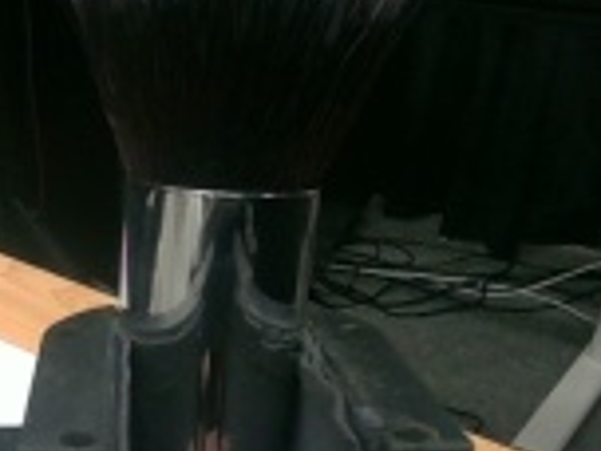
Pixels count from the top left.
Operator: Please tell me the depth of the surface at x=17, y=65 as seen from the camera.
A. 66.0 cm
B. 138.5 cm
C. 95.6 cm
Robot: B
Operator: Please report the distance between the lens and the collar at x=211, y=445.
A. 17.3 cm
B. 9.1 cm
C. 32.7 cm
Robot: B
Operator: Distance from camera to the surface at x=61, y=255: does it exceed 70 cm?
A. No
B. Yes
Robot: B
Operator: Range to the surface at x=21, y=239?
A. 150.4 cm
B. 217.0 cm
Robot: A
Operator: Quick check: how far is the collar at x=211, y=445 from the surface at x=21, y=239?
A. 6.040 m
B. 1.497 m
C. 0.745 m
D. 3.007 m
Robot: B
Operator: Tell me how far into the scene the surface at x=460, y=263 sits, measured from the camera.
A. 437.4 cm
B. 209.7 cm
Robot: B
